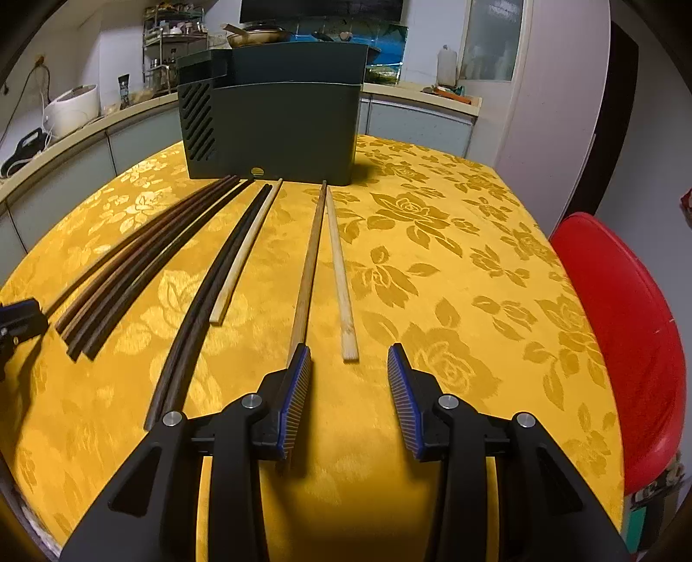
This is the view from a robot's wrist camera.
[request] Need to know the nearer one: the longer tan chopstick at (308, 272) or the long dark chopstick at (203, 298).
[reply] the long dark chopstick
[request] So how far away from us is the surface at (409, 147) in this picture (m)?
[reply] 0.435 metres
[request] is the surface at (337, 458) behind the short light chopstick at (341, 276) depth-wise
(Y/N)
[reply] N
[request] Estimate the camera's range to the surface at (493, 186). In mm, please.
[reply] 357 millimetres
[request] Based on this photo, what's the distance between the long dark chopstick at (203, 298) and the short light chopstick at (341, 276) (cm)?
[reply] 8.8 centimetres
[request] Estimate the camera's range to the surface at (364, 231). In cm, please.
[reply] 21.5 centimetres
